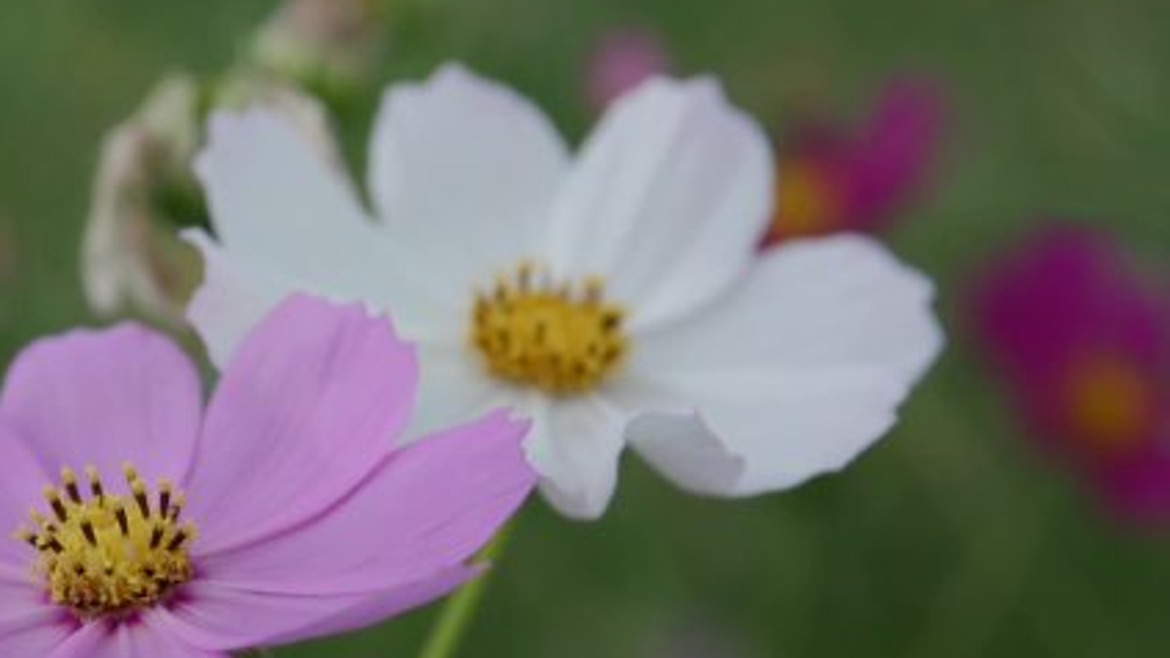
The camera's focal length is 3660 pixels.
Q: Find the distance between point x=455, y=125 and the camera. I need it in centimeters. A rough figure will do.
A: ~34 centimeters
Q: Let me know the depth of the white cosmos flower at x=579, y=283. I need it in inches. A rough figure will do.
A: ~13 inches
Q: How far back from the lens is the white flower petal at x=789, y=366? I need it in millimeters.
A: ~324 millimeters
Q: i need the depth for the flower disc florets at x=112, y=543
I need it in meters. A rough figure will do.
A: ~0.29 meters
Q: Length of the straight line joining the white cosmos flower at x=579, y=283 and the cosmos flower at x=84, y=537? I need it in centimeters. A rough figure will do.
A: ~7 centimeters
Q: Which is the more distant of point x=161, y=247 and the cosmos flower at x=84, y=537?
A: point x=161, y=247
